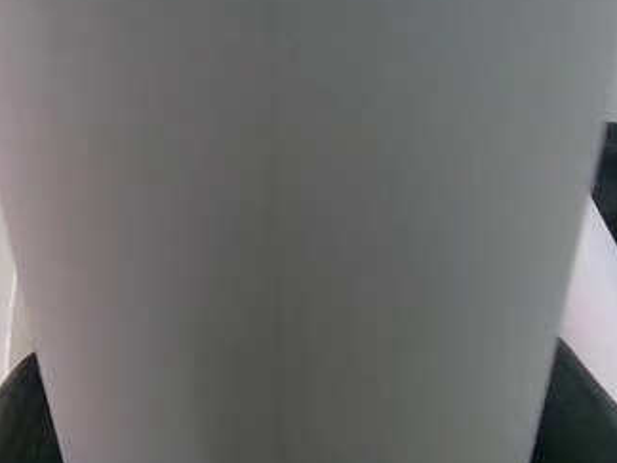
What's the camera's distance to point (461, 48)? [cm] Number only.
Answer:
5.2
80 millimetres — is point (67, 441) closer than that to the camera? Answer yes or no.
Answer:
yes
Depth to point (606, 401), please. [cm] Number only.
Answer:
6.8
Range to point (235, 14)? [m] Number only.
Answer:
0.048
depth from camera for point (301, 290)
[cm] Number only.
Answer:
5.4
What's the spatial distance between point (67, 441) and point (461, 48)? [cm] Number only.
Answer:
4.0
